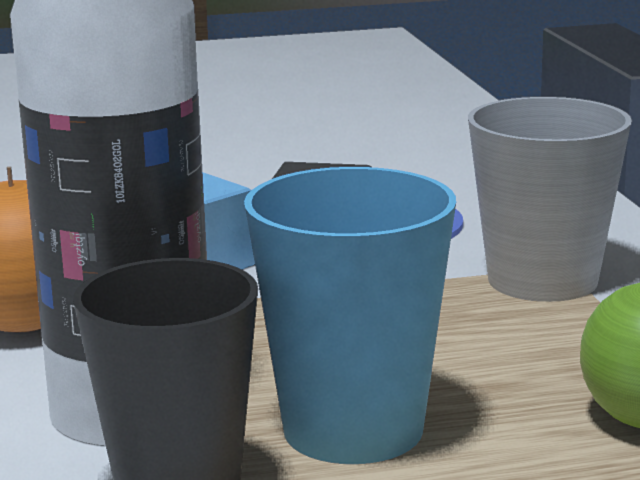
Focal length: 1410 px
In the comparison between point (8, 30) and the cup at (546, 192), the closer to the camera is the cup at (546, 192).
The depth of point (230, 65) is 1.285 metres.
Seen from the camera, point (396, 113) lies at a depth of 1.123 metres.
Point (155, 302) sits 0.587 metres from the camera.
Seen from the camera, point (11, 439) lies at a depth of 0.631 metres.
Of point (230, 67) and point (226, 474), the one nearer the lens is point (226, 474).
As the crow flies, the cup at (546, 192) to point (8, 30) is 4.470 metres.
